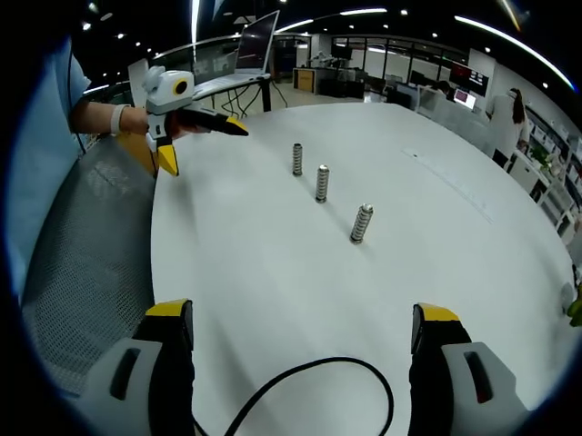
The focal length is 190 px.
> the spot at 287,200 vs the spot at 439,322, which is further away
The spot at 287,200.
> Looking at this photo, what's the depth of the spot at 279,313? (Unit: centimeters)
17.6 cm.
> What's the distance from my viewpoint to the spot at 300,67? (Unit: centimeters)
391.2 cm.
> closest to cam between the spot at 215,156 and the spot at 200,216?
The spot at 200,216.
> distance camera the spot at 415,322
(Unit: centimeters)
8.6 cm.
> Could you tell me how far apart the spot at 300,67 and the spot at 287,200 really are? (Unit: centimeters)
545.7 cm.
